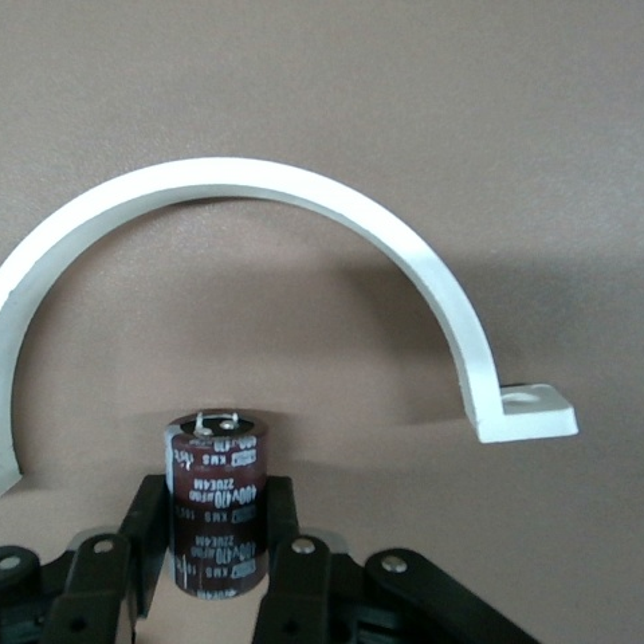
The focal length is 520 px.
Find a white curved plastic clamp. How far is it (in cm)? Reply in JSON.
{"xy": [531, 409], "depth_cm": 14.0}
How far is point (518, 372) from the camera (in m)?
0.161
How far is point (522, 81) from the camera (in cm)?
15.1
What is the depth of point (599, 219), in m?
0.154
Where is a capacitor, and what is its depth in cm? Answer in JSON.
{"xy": [215, 448], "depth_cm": 13.8}
